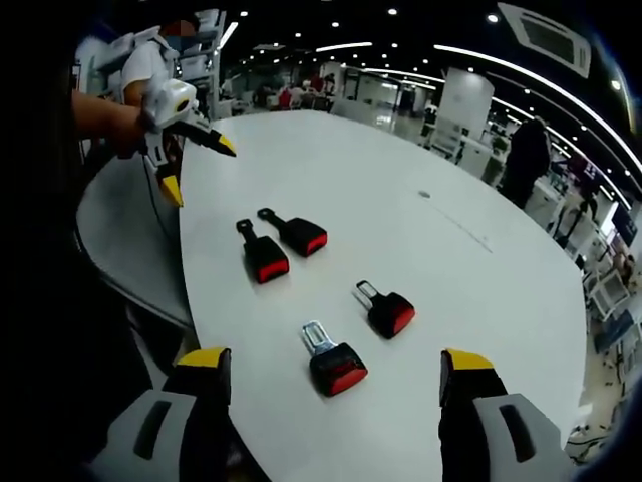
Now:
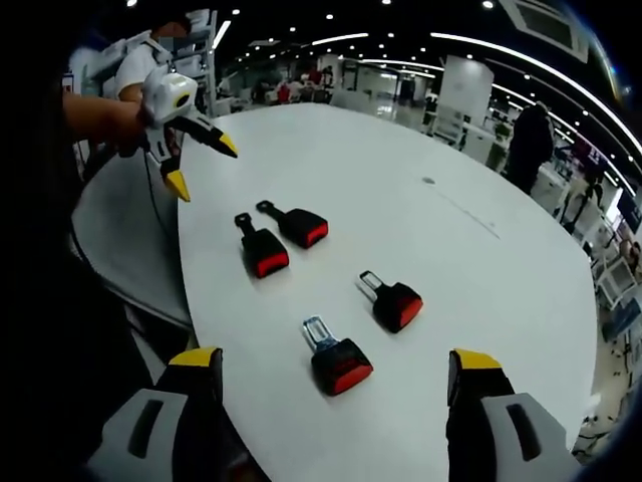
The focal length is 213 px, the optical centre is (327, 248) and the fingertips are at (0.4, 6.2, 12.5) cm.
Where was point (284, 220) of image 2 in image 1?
[285, 228]
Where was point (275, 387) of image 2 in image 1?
[274, 388]
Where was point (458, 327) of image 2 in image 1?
[449, 335]
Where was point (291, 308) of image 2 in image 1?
[290, 314]
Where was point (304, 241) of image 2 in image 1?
[304, 250]
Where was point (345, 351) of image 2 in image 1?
[342, 354]
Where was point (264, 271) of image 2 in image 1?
[265, 277]
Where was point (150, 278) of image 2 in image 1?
[150, 276]
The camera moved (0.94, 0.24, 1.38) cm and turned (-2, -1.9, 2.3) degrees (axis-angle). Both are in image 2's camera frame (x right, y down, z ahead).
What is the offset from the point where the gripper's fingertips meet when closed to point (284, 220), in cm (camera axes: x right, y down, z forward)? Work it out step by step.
In image 1: (285, 228)
Lens distortion: small
With the camera's turn undone = (285, 228) rotated by (2, 1.9, -2.3) degrees = (291, 222)
Parallax in x = 291 − 284 = 7 px, too small to triangulate
Depth by eye ≈ 33.3 cm
Right of the camera = (x − centre x) × depth ÷ focal length = (284 − 327) × 33.3 ÷ 213 = -6.7 cm
Down from the camera = (y − centre y) × depth ÷ focal length = (220 − 248) × 33.3 ÷ 213 = -4.4 cm
Offset = (right, down, depth) − fingertips = (-6.7, -4.4, 33.3) − (0.4, 6.2, 12.5) = (-7.1, -10.6, 20.8) cm
Is that point where the fingertips would close? no
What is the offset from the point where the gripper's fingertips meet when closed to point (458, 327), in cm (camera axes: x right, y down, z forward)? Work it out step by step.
In image 1: (449, 335)
Lens distortion: too large to triangulate
Depth by eye ≈ 23.5 cm
Right of the camera ≈ 17.9 cm
Down from the camera ≈ 10.8 cm
Offset = (right, down, depth) − fingertips = (17.9, 10.8, 23.5) − (0.4, 6.2, 12.5) = (17.5, 4.6, 11.0) cm
Is that point where the fingertips would close? no
